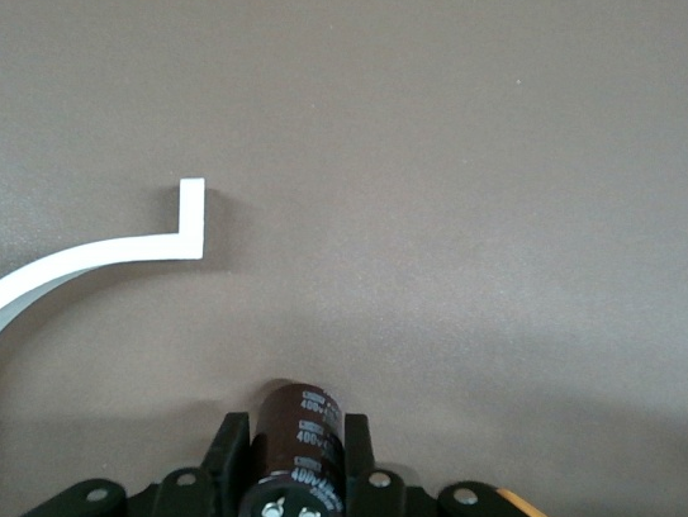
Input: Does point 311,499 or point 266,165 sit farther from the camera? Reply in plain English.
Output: It's point 266,165.
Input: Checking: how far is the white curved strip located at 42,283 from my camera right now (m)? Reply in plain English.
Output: About 0.135 m.
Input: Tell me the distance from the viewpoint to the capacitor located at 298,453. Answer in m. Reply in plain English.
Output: It's about 0.129 m away.
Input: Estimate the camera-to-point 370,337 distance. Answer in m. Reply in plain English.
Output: The depth is 0.183 m.
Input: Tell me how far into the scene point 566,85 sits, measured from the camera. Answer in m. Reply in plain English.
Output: Around 0.212 m.
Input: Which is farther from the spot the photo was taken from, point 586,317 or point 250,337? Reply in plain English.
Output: Point 586,317 lies farther out.
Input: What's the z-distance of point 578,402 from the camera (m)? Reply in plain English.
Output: 0.203 m from the camera.
